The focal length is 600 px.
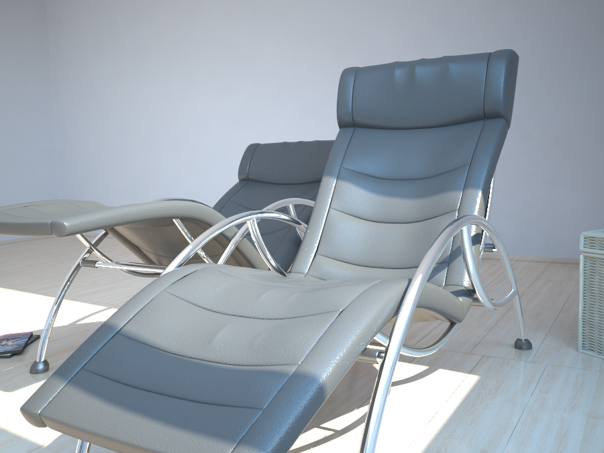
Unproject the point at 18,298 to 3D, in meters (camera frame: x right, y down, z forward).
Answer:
(-1.86, 0.47, 3.93)

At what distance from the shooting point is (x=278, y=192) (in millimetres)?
3361

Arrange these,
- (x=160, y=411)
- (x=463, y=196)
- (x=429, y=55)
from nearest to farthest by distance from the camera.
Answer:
(x=160, y=411)
(x=463, y=196)
(x=429, y=55)

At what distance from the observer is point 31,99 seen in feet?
22.8

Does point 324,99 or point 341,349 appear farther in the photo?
point 324,99

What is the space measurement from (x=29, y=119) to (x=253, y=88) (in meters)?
2.96

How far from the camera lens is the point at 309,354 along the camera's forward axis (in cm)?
120

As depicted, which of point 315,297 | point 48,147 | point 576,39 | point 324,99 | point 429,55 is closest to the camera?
point 315,297

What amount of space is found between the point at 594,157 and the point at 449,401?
294 centimetres

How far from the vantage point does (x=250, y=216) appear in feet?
6.86

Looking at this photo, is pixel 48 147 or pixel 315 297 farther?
pixel 48 147

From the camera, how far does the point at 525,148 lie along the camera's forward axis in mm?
4498

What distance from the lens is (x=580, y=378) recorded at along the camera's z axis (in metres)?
2.21

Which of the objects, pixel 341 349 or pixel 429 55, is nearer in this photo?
pixel 341 349

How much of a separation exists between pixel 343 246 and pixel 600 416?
1024 millimetres

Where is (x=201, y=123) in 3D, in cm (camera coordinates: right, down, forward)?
(-102, -105, 608)

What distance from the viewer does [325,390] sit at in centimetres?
112

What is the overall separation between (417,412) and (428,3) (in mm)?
3722

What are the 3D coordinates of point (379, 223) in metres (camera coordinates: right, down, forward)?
(0.30, -0.01, 2.27)

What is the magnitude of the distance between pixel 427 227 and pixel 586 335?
0.92 metres

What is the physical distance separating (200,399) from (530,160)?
3.92 metres

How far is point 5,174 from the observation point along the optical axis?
6.71 metres

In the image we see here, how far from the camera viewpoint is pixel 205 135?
6071 millimetres
